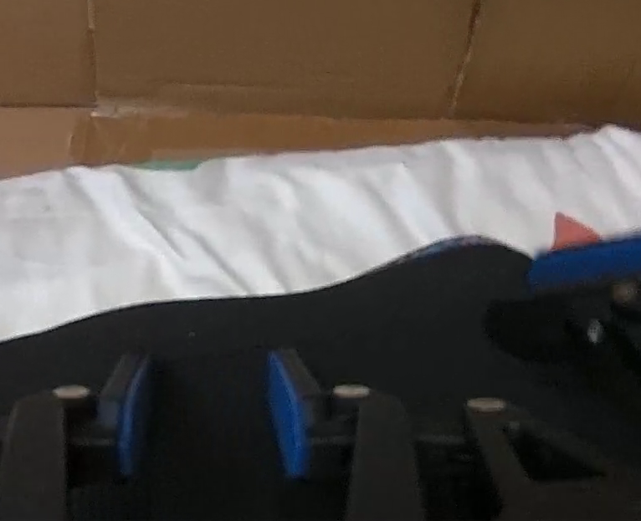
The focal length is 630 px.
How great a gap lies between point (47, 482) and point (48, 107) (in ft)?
0.95

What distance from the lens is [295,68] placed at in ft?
1.05

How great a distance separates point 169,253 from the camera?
0.755 feet

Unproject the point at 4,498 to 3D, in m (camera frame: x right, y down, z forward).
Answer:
(-0.038, 0.031, 0.066)

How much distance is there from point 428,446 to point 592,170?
0.27m

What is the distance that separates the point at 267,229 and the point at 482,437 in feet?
0.56

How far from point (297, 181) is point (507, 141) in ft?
0.41

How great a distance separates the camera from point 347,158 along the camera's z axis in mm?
289

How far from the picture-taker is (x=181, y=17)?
0.29m

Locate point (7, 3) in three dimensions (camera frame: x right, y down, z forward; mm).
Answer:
(-156, -132, 267)

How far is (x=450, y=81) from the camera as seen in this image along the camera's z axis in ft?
1.10

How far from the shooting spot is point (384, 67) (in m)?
0.33

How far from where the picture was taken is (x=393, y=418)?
0.10m

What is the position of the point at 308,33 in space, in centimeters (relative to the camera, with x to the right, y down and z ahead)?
(-0.4, -11.6, 30.5)

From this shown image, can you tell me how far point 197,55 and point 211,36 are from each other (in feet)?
0.04

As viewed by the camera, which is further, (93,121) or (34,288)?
(93,121)

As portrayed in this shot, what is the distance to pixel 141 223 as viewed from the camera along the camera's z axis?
0.24 meters

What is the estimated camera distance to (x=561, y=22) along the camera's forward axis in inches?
12.23

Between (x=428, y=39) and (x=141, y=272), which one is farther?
(x=428, y=39)

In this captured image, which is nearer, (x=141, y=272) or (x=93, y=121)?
(x=141, y=272)

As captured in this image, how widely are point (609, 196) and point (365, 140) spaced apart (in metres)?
0.14
